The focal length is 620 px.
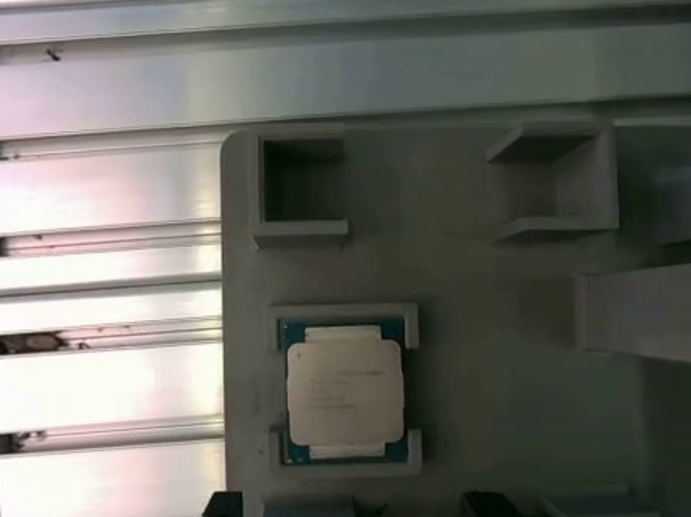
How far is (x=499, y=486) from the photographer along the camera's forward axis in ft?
0.808

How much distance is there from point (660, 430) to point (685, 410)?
0.013 m

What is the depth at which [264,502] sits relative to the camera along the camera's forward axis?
0.780ft

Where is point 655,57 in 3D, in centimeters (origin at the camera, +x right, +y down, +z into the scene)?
(13.1, -8.5, 26.9)

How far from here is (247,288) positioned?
0.800 feet

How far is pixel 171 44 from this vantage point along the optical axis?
0.840 feet

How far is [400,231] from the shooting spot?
0.818 ft

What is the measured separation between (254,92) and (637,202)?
163 mm

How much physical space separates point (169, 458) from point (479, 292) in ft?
0.462

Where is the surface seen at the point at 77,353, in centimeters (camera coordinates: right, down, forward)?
(-10.8, 3.9, 24.4)

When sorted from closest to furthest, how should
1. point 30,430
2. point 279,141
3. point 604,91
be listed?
point 279,141 → point 30,430 → point 604,91

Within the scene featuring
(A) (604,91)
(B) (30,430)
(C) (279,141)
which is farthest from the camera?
(A) (604,91)

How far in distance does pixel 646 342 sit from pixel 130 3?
23.6 centimetres

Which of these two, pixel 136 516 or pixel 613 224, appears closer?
pixel 613 224

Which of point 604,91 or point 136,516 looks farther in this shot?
point 604,91

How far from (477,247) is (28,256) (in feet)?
0.597

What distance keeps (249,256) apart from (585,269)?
135mm

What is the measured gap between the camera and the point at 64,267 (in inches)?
9.70

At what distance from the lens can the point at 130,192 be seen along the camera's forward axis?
25.0 cm

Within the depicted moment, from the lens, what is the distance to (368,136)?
0.826ft

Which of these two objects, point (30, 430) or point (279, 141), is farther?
point (30, 430)

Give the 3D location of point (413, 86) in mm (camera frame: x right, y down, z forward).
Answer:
(28, -71, 261)

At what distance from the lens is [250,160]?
211 millimetres
